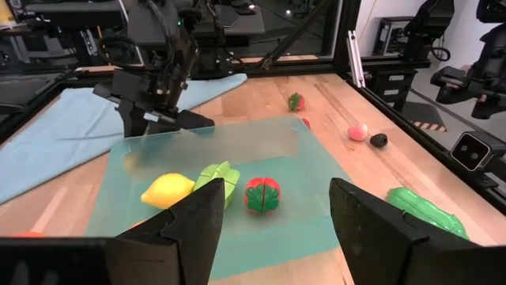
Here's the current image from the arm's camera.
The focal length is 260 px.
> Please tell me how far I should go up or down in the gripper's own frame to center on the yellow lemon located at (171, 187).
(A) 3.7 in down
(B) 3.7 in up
(A) 3.7 in down
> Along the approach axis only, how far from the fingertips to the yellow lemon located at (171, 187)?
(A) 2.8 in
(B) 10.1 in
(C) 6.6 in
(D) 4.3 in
(C) 6.6 in
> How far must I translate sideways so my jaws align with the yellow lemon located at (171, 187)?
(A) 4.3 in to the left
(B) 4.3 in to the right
(A) 4.3 in to the left
